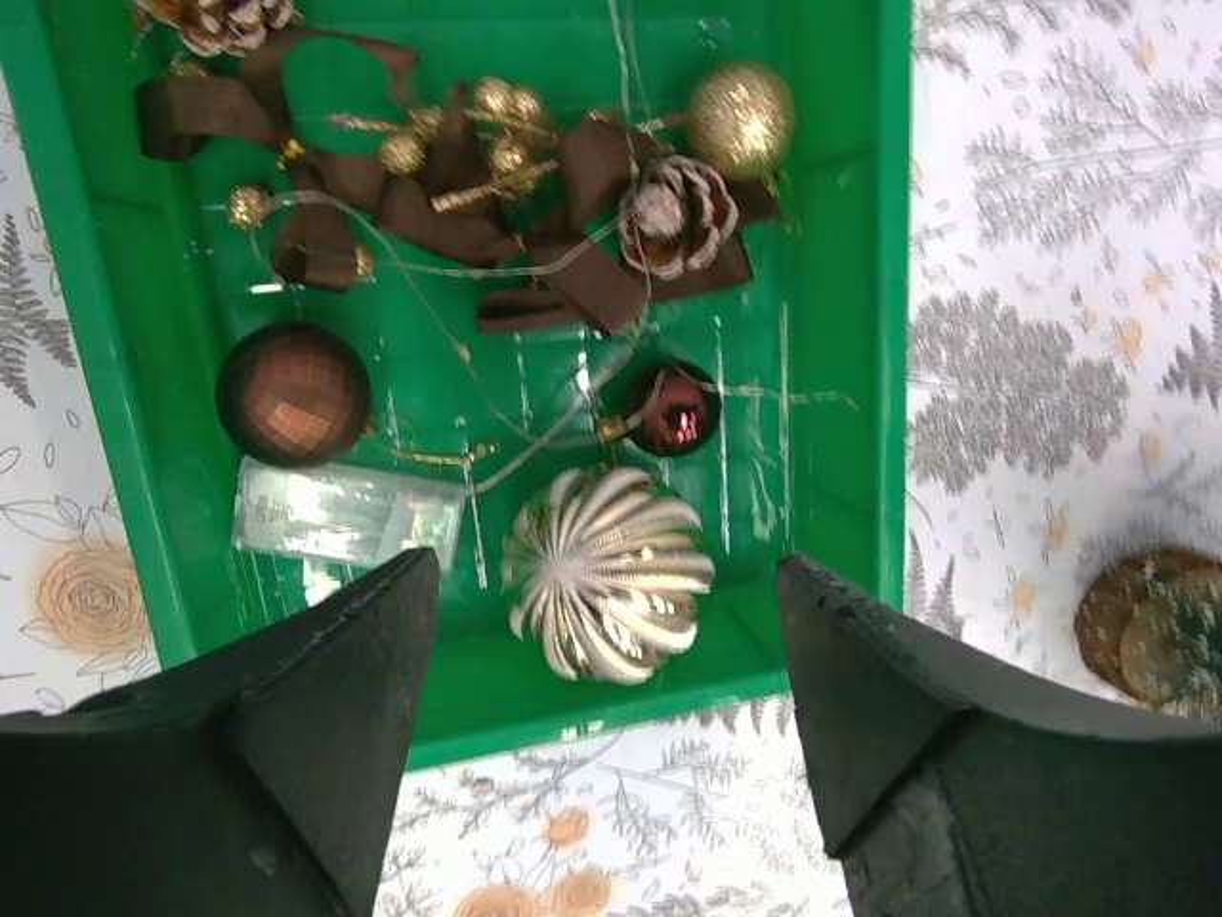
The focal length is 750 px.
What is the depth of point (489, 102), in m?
0.230
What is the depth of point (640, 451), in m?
0.295
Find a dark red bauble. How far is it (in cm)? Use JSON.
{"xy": [294, 392], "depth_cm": 22.7}
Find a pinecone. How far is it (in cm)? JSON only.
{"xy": [680, 214], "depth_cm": 24.6}
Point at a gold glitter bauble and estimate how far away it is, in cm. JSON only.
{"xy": [739, 113], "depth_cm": 24.3}
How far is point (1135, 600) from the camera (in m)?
0.347
